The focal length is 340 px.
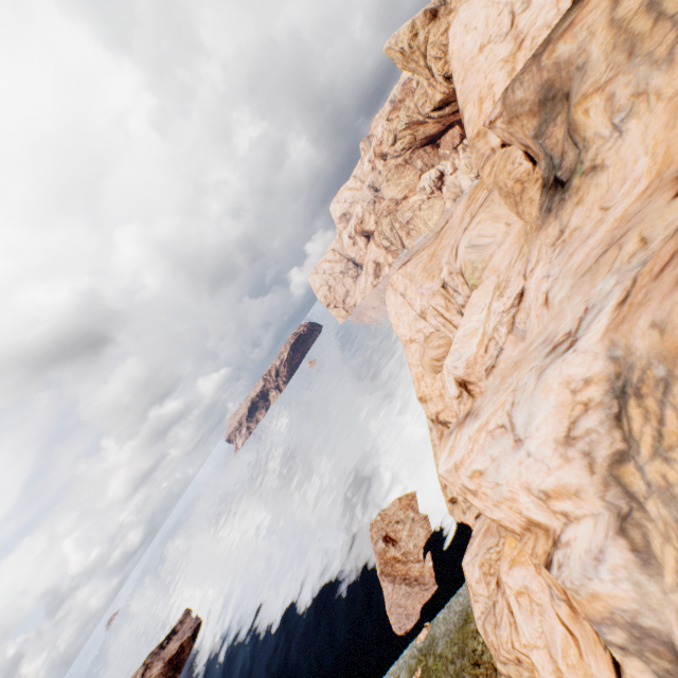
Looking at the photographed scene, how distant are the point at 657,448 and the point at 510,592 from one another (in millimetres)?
16987

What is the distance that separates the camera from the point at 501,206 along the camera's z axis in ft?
57.2

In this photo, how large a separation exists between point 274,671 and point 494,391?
57.6 meters

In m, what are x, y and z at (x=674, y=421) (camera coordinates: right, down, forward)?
(3.94, 0.96, 3.98)

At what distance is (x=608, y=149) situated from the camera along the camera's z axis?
9656mm

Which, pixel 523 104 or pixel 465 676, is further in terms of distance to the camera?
pixel 465 676

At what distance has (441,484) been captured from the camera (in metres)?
36.0

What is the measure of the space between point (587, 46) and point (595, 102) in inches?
91.6

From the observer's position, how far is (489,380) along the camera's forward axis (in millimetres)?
14023

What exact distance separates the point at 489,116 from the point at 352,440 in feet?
208

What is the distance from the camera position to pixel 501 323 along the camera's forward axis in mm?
14320

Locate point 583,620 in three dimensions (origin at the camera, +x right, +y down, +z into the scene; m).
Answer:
(6.12, 7.05, 8.49)

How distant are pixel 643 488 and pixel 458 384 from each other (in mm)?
11864

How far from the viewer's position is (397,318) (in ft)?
116

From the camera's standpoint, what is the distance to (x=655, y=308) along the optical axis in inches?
171

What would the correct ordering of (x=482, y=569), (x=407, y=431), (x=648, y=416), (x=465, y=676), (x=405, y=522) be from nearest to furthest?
(x=648, y=416), (x=482, y=569), (x=465, y=676), (x=405, y=522), (x=407, y=431)

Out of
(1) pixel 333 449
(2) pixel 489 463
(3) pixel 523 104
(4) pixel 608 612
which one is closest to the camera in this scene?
(4) pixel 608 612

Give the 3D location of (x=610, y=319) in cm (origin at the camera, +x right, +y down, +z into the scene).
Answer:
(470, -34, 587)

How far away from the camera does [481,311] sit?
16.6m

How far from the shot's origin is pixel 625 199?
336 inches

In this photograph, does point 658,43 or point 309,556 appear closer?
point 658,43

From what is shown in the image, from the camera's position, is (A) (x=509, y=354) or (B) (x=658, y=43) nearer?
(B) (x=658, y=43)

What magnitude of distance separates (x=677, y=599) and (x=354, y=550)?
1946 inches
